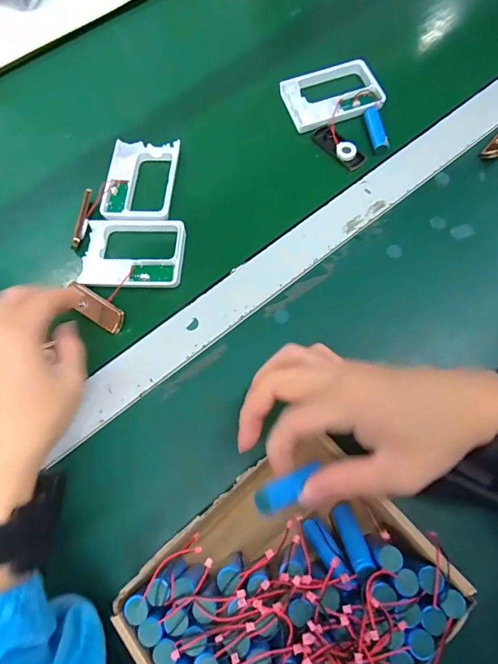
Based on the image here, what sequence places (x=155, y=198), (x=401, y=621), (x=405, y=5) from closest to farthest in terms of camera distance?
(x=401, y=621) → (x=155, y=198) → (x=405, y=5)

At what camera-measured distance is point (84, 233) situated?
0.388 metres

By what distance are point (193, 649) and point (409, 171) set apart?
1.385 feet

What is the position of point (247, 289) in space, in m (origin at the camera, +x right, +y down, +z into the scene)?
(-0.002, -0.038, 0.358)

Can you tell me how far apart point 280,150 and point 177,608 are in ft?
1.330

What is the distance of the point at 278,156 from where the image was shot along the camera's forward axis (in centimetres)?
42.1

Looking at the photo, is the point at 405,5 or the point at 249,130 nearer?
the point at 249,130

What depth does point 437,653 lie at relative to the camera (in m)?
0.216

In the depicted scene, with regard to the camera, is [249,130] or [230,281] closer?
[230,281]

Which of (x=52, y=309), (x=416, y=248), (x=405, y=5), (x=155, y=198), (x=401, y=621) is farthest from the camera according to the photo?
(x=405, y=5)

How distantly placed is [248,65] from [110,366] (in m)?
0.418

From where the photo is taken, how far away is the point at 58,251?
1.419 feet

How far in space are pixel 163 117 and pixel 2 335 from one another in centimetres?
32.2

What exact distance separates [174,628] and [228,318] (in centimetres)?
21.9

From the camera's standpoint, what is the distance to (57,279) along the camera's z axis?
0.442m

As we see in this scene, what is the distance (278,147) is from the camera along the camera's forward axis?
0.423 metres

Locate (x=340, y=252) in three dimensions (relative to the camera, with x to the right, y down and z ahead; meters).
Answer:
(0.084, -0.073, 0.368)

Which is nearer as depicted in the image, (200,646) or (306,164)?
(200,646)

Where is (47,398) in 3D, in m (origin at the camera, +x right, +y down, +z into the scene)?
(-0.120, 0.039, 0.239)

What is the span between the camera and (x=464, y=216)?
0.369 meters

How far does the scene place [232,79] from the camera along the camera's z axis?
474 millimetres

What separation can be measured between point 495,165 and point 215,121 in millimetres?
290

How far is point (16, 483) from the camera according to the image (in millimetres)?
217
